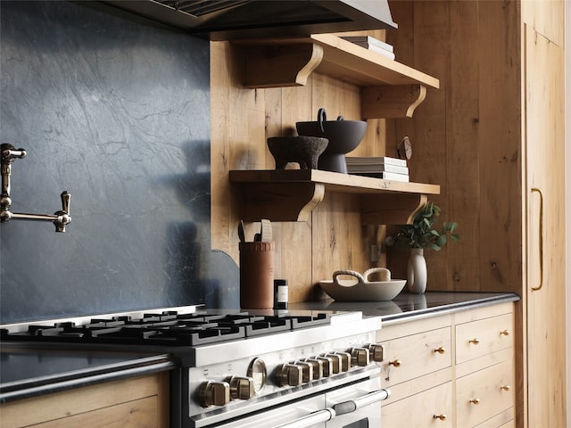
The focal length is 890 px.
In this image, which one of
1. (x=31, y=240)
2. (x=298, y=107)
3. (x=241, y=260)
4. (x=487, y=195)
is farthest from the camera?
(x=487, y=195)

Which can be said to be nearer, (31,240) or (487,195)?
(31,240)

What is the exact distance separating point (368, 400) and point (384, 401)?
31cm

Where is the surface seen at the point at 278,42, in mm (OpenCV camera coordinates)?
(-21, -551, 2855)

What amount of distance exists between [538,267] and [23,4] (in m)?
2.69

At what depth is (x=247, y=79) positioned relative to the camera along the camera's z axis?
2.92 m

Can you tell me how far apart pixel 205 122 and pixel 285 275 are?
2.27ft

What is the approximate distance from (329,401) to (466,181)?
6.54 ft

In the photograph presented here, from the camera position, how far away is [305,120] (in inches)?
130

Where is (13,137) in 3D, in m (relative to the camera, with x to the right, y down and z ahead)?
(-0.62, -0.17, 2.02)

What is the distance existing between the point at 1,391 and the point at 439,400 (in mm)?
1964

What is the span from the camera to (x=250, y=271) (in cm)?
264

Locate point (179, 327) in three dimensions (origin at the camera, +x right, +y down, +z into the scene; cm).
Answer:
(-23, 24, 191)

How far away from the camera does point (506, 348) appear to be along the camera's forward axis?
142 inches

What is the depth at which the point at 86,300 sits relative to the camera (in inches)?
87.2

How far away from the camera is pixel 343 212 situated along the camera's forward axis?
3566 mm

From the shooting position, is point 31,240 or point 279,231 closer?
point 31,240

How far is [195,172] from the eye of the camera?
266 cm

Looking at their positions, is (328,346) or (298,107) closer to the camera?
(328,346)

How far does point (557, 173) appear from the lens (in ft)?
14.1

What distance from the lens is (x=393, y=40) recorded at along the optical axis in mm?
4055

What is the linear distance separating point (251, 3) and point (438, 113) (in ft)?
5.49

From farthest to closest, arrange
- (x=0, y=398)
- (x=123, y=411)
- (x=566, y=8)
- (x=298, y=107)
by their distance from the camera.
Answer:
(x=566, y=8) → (x=298, y=107) → (x=123, y=411) → (x=0, y=398)
